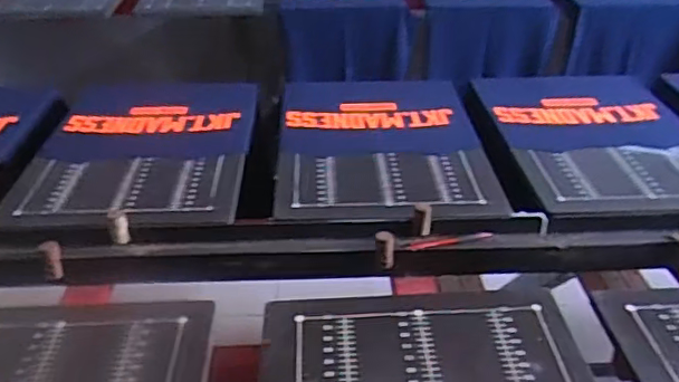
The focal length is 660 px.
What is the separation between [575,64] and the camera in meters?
1.947

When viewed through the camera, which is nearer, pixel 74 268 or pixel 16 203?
pixel 74 268

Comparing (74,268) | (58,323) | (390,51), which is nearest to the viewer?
(58,323)

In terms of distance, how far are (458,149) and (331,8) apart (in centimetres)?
90.1

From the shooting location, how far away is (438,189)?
3.721ft

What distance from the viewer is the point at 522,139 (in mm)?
1283

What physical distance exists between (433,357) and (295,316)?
7.40 inches

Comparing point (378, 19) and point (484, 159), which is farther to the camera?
point (378, 19)

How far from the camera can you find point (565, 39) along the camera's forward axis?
1.912 metres

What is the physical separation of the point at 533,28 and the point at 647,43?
1.231 ft

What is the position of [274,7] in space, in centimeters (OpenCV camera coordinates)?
(-19.9, -55.9, 199.7)

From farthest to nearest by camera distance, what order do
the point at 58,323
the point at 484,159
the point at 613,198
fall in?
1. the point at 484,159
2. the point at 613,198
3. the point at 58,323

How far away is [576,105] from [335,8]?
0.862 metres

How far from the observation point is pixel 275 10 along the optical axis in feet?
6.519

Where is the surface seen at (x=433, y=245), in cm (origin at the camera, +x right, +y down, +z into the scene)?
(14.2, 8.1, 98.6)

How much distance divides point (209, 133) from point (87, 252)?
0.420 meters

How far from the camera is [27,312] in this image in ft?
2.920

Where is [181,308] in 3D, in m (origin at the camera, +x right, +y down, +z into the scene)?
(-0.211, 0.157, 0.875)

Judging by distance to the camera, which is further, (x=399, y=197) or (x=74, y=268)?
(x=399, y=197)

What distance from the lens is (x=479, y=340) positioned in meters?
0.825

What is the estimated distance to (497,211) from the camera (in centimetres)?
106.1

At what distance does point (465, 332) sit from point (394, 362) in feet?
0.341

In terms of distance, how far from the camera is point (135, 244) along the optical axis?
3.201 feet
